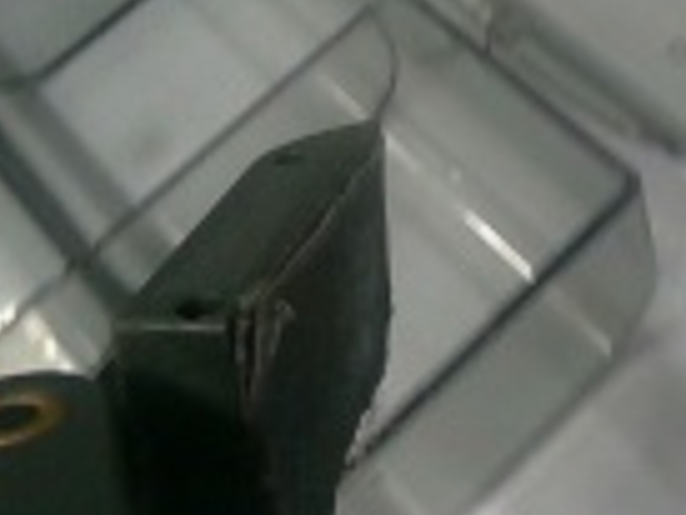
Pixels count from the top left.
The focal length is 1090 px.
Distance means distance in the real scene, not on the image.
the spot at pixel x=343, y=247 distance from the spot at pixel x=503, y=117: 103 millimetres
more distant of the spot at pixel x=343, y=247 / the spot at pixel x=608, y=392: The spot at pixel x=608, y=392
farther of the spot at pixel x=503, y=117 and the spot at pixel x=307, y=182: The spot at pixel x=503, y=117
3D distance between the spot at pixel x=593, y=7 and the spot at pixel x=493, y=157: 34 millimetres
real distance the spot at pixel x=598, y=347 to the spot at pixel x=307, y=182: 88 millimetres
range to the spot at pixel x=493, y=157: 183 millimetres
